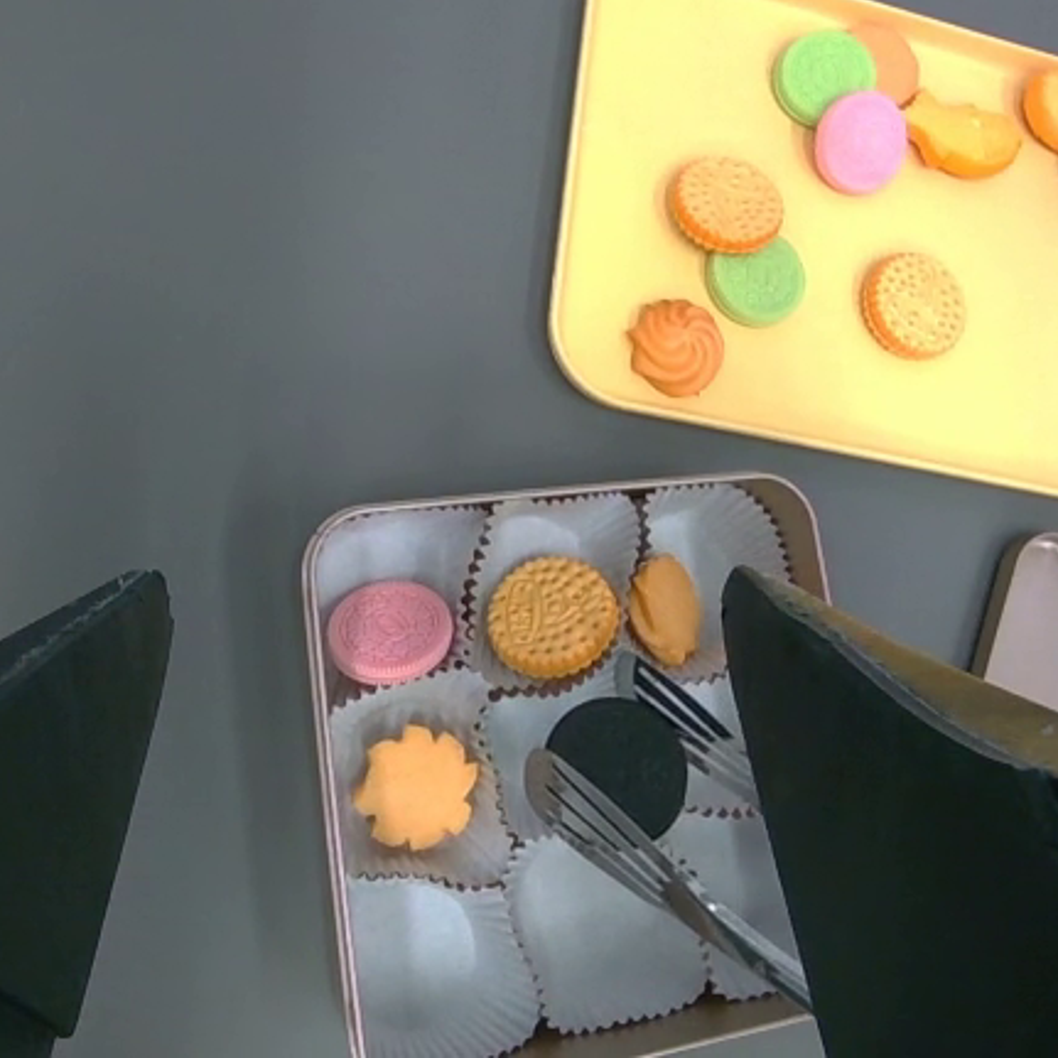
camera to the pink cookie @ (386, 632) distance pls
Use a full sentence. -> The range from the camera to the pink cookie @ (386, 632) is 13.2in.
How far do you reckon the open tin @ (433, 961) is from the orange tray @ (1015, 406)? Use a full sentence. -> The real-world distance between the open tin @ (433, 961) and the orange tray @ (1015, 406) is approximately 13.8in.
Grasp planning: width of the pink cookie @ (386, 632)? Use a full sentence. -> A gripper closing on the pink cookie @ (386, 632) needs an opening of about 1.7in.
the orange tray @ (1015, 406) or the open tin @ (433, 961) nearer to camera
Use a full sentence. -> Measured from the camera, the closer of the orange tray @ (1015, 406) and the open tin @ (433, 961) is the open tin.
